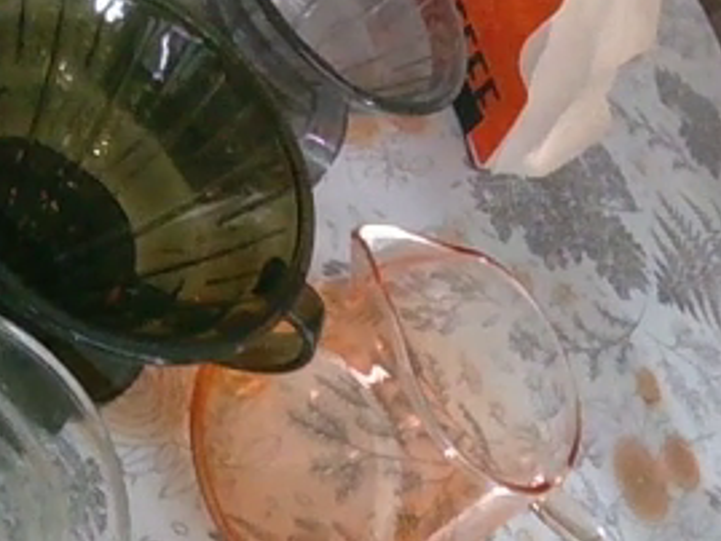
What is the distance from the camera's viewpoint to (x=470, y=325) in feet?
1.101

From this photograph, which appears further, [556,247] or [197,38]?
[556,247]

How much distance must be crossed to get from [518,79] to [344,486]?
0.678 feet

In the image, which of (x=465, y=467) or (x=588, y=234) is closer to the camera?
(x=465, y=467)

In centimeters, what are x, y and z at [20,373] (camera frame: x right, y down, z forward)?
(-6.4, 1.9, 20.6)

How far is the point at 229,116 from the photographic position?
289 millimetres

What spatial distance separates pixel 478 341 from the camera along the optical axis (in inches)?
13.26

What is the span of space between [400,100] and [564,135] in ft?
0.629

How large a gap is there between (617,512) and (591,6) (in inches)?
8.73

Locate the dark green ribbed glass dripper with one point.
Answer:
(108, 153)

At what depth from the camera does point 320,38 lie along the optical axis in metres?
0.396

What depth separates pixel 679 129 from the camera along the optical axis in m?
0.693

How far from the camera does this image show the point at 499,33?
0.475m

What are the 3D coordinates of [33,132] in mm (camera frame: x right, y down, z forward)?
(-87, -38, 286)

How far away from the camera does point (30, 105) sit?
27.9 cm

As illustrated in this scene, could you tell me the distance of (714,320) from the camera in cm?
60.6

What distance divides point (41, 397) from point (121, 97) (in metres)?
0.105

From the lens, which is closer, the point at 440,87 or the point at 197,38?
the point at 197,38
